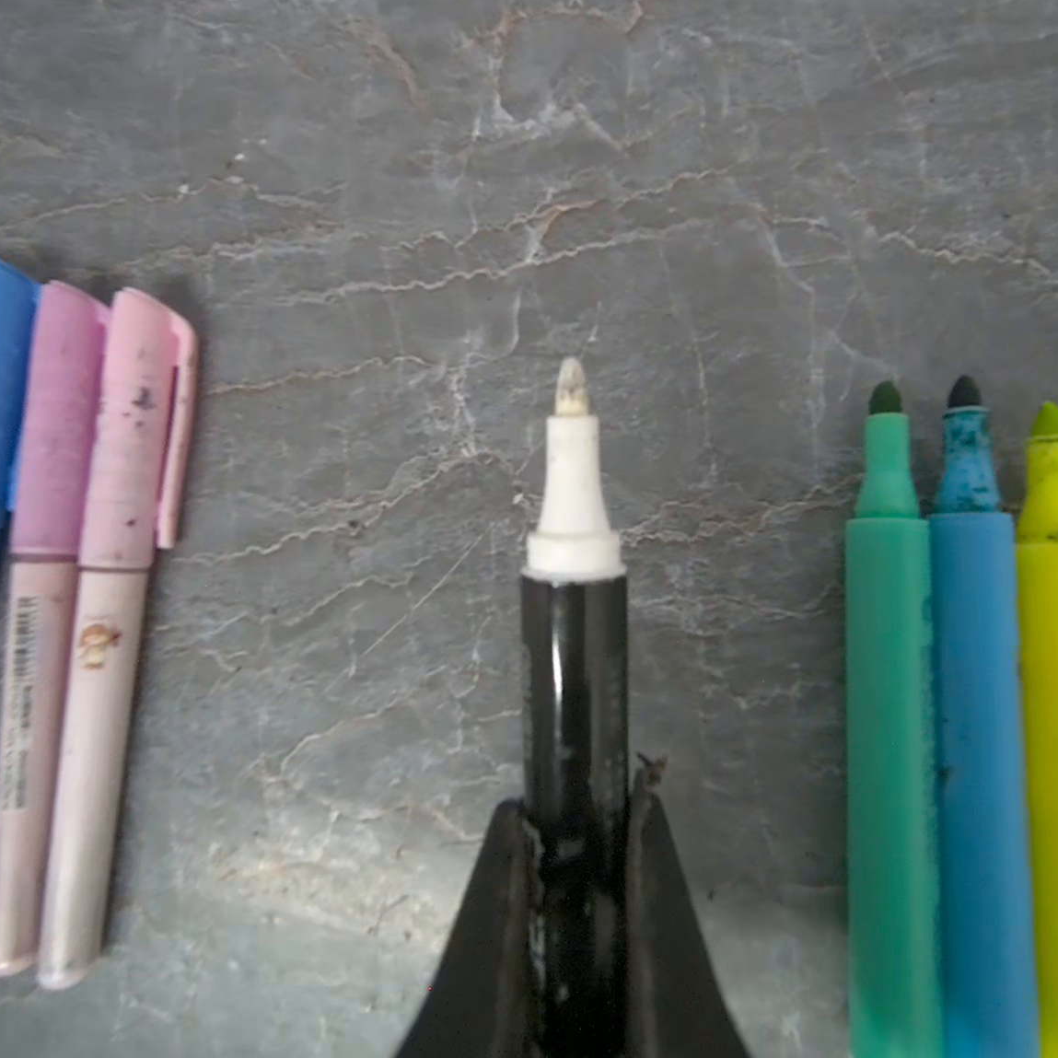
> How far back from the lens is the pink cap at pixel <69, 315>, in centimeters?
It's 14.0 centimeters away.
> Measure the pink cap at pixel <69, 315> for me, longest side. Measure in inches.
Estimated 2.2 inches.
